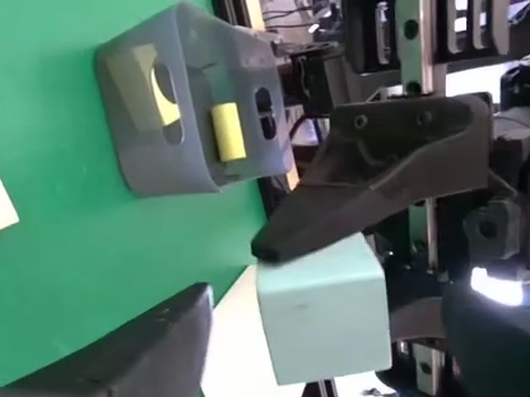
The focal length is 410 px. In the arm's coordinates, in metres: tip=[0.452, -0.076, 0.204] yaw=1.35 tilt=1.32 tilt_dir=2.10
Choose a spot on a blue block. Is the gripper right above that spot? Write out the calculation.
Blue block: at (321, 292)
Going straight down, the gripper lands at: (324, 304)
Error right in the picture ~ -0.005 m
Error up in the picture ~ 0.003 m
Picture right, in the arm's axes = (cos(yaw), sin(yaw)) = (cos(1.35), sin(1.35)) = (0.219, 0.976)
Picture up, in the arm's axes = (-sin(yaw), cos(yaw)) = (-0.976, 0.219)
Move = error right * picture right + error up * picture up = -0.005 * (0.219, 0.976) + 0.003 * (-0.976, 0.219) = (-0.004, -0.004) m
Target = tip + move = (0.452, -0.076) + (-0.004, -0.004) = (0.448, -0.080) m
Length of the move = sqrt((-0.004)**2 + (-0.004)**2) = 0.006 m
Lined up (within 0.02 m)? 0.006 < 0.02, so yes
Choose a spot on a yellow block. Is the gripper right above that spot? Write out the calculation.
Yellow block: at (224, 112)
Going straight down, the gripper lands at: (324, 304)
Error right in the picture ~ 0.222 m (measured parallel to the ground, though from here the point appears left of the landing spot)
Error up in the picture ~ 0.265 m
Picture right, in the arm's axes = (cos(yaw), sin(yaw)) = (cos(1.35), sin(1.35)) = (0.219, 0.976)
Picture up, in the arm's axes = (-sin(yaw), cos(yaw)) = (-0.976, 0.219)
Move = error right * picture right + error up * picture up = 0.222 * (0.219, 0.976) + 0.265 * (-0.976, 0.219) = (-0.210, 0.275) m
Target = tip + move = (0.452, -0.076) + (-0.210, 0.275) = (0.242, 0.199) m
Length of the move = sqrt((-0.210)**2 + 0.275**2) = 0.346 m
Lined up (within 0.02 m)? 0.346 >= 0.02, so no
